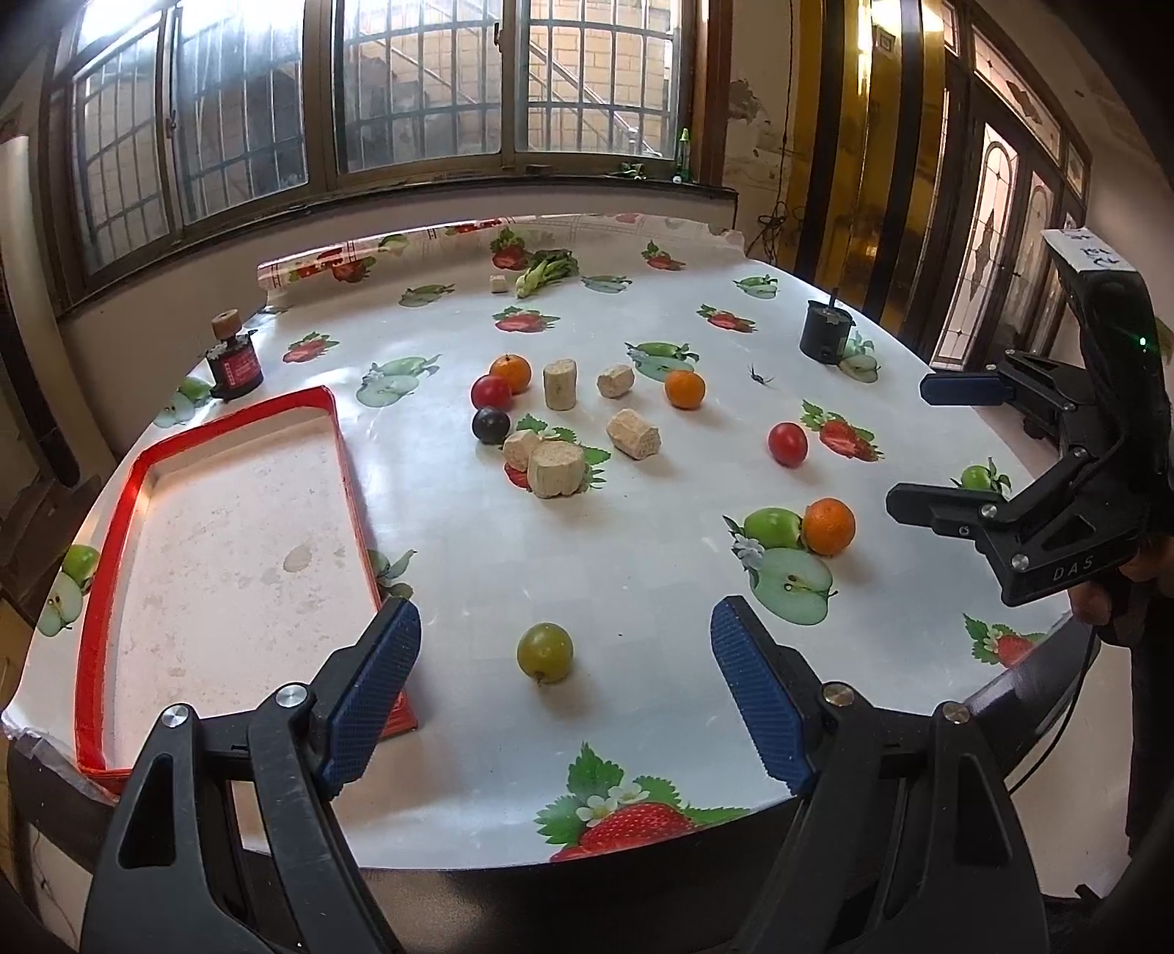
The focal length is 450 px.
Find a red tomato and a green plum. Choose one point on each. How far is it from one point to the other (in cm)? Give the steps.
Red tomato: at (787, 442), depth ≈ 31.0 cm
Green plum: at (545, 652), depth ≈ 19.0 cm
Offset in the image plane ≈ 20.4 cm
Depth offset = 31.0 − 19.0 = 12.0 cm
Distance = √(offset in the image plane² + depth offset²) = √(20.4² + 12.0²) = 23.7 cm
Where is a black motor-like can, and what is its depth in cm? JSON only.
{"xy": [826, 332], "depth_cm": 44.2}
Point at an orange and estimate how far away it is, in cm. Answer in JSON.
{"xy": [828, 525], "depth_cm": 24.1}
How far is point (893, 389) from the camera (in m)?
0.415
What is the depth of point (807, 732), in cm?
6.4
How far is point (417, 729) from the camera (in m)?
0.176
